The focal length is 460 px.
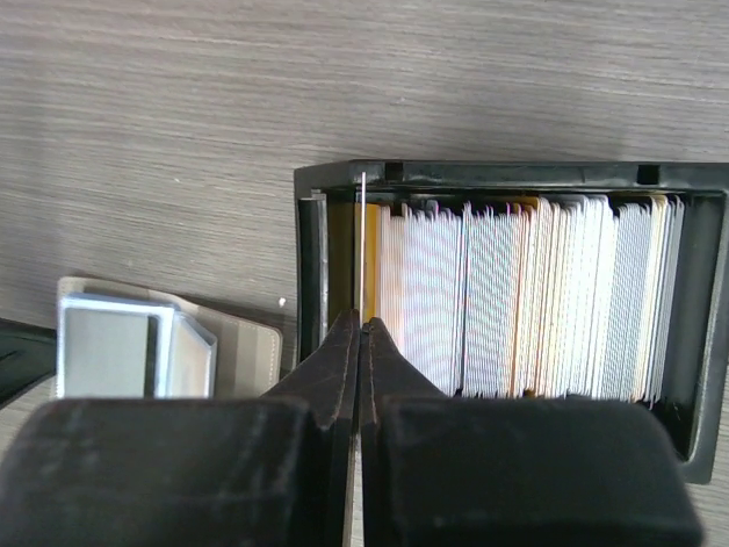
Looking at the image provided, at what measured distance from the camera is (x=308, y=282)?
0.191 m

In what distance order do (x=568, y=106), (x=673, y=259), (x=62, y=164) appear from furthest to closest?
(x=62, y=164), (x=568, y=106), (x=673, y=259)

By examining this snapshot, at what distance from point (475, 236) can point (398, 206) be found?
0.033 m

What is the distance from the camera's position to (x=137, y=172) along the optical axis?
27.4cm

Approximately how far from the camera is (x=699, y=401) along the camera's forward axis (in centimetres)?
17.4

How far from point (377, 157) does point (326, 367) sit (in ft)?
0.564

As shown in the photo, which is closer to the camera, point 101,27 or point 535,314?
point 535,314

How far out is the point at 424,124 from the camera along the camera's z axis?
24.0cm

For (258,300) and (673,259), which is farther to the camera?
(258,300)

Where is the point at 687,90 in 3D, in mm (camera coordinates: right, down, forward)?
(156, -89, 216)

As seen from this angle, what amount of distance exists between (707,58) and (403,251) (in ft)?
0.578

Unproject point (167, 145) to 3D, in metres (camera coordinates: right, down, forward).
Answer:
(-0.116, -0.076, 0.268)

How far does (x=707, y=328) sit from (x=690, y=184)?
2.27 inches

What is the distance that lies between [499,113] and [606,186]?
0.091m

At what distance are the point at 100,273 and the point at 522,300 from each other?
256 mm

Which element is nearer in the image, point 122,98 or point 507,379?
point 507,379

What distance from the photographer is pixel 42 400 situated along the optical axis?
0.314 meters

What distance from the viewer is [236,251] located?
0.271 m

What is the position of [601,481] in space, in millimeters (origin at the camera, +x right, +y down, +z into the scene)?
(16, 14, 31)

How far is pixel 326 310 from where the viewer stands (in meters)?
0.189

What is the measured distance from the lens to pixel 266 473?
33mm

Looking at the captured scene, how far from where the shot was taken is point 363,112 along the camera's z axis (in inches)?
9.64

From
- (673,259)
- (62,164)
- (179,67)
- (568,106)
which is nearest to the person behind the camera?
(673,259)
